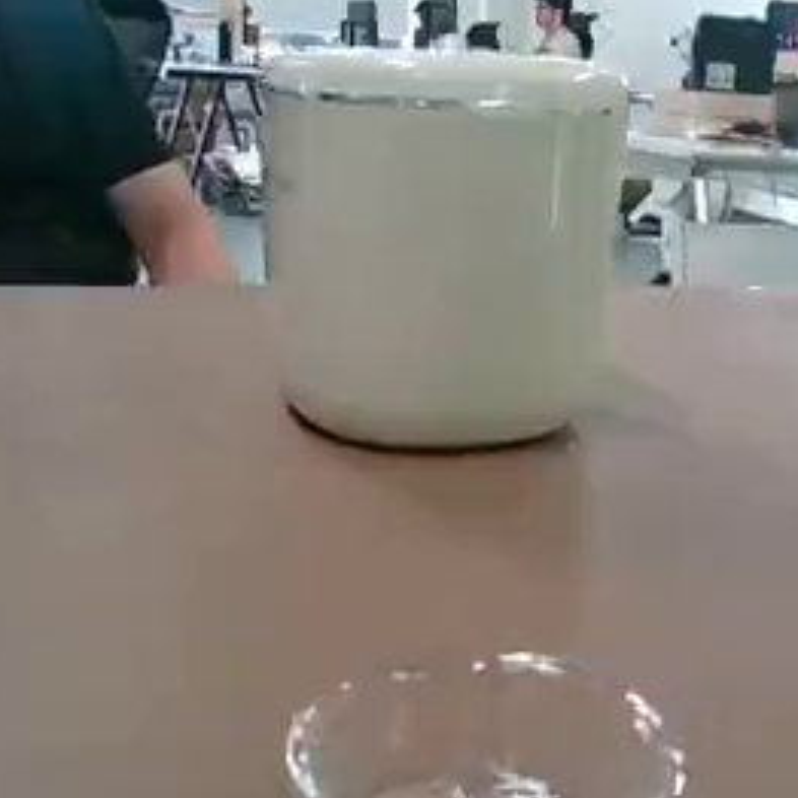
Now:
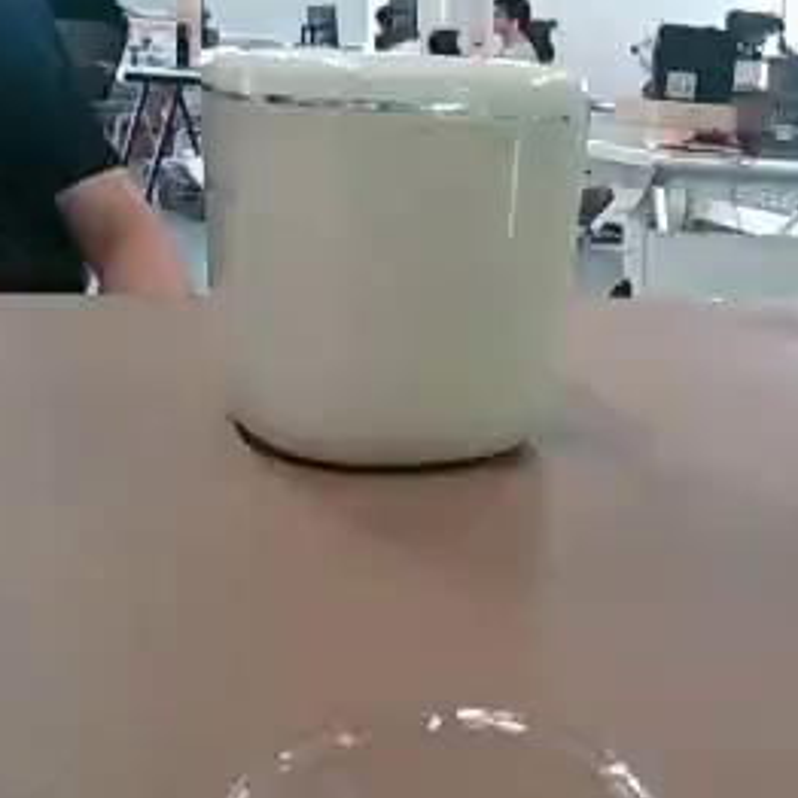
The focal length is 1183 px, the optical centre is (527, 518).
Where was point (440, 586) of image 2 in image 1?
[487, 560]
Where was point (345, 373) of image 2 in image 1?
[395, 358]
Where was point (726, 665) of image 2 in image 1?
[762, 635]
